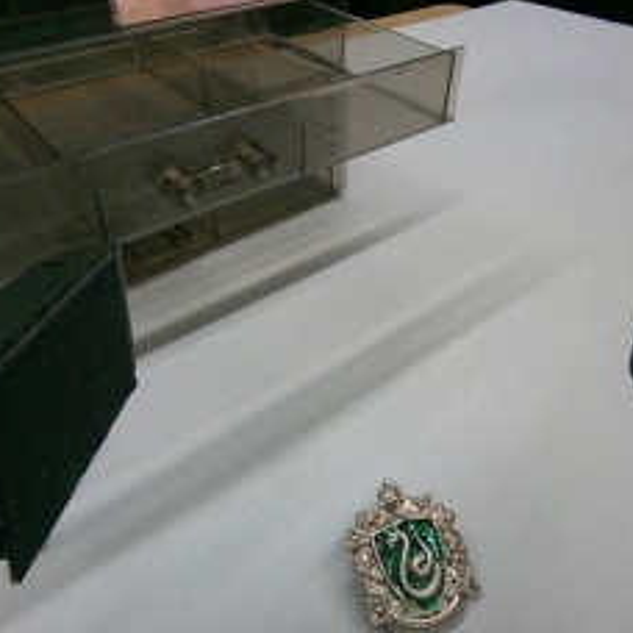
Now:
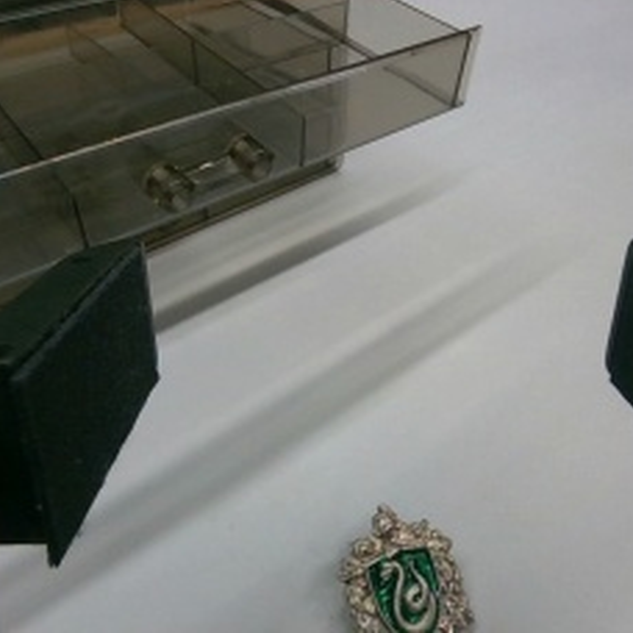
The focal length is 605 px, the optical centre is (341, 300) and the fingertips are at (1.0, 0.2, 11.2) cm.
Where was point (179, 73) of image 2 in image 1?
[192, 103]
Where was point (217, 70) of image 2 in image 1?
[226, 96]
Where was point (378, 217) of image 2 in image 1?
[381, 234]
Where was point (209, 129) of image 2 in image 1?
[218, 138]
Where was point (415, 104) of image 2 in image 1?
[407, 121]
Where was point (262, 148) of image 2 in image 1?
[265, 151]
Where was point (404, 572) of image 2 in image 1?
[409, 541]
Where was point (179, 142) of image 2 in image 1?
[190, 147]
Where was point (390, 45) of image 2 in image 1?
[380, 66]
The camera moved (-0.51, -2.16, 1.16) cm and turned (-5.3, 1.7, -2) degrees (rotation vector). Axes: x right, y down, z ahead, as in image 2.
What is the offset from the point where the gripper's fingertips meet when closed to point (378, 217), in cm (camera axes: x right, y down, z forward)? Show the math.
Same point in image 1: (381, 234)
Lens distortion: small
With the camera's turn undone = (381, 234) rotated by (5.3, -1.7, 2) degrees = (367, 178)
Disparity in y = 178 − 217 = -39 px
Pixels from centre = 178 − 300 = -122 px
Depth = (focal length × move down − pixels from centre × move ahead) / disparity = (605 × (-2.16) − (-122) × 1.16) / (-39) = (-1306.8 − (-141.52)) / (-39) = -1165.28 / (-39) = 29.9 cm
Right of the camera = (x − centre x) × depth / focal length = (378 − 341) × 29.9 / 605 = 1.8 cm
Down from the camera = (y − centre y) × depth / focal length = (217 − 300) × 29.9 / 605 = -4.1 cm
From the fingertips = (right, down, depth) − fingertips = (1.8, -4.1, 29.9) − (1.0, 0.2, 11.2) = (0.8, -4.3, 18.7) cm
Would closing now pinch that exact spot? no
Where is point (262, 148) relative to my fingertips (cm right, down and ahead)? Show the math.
Same point in image 1: (265, 151)
Lens distortion: small
With the camera's turn undone = (265, 151) rotated by (5.3, -1.7, 2) degrees = (251, 86)
Disparity in y = 86 − 148 = -62 px
Pixels from centre = 86 − 300 = -214 px
Depth = (focal length × move down − pixels from centre × move ahead) / disparity = (605 × (-2.16) − (-214) × 1.16) / (-62) = (-1306.8 − (-248.24)) / (-62) = -1058.56 / (-62) = 17.1 cm
Right of the camera = (x − centre x) × depth / focal length = (262 − 341) × 17.1 / 605 = -2.2 cm
Down from the camera = (y − centre y) × depth / focal length = (148 − 300) × 17.1 / 605 = -4.3 cm
From the fingertips = (right, down, depth) − fingertips = (-2.2, -4.3, 17.1) − (1.0, 0.2, 11.2) = (-3.2, -4.5, 5.9) cm
Would closing now pinch that exact spot? no
